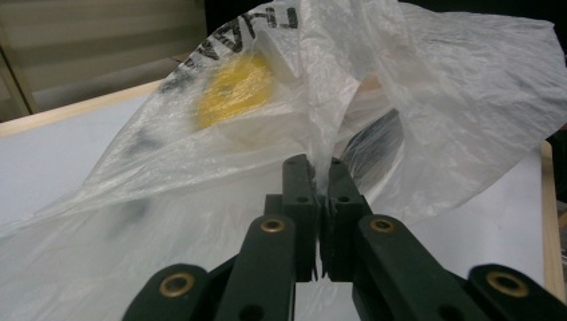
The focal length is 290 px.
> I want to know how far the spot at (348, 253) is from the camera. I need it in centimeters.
7.9 centimeters
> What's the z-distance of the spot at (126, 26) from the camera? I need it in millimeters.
1468 millimeters
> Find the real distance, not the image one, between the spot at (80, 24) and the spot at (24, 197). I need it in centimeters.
139.2 centimeters
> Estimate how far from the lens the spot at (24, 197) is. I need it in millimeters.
254 millimeters
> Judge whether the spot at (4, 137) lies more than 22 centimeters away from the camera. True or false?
true
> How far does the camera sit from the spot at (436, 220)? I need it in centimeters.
29.3 centimeters
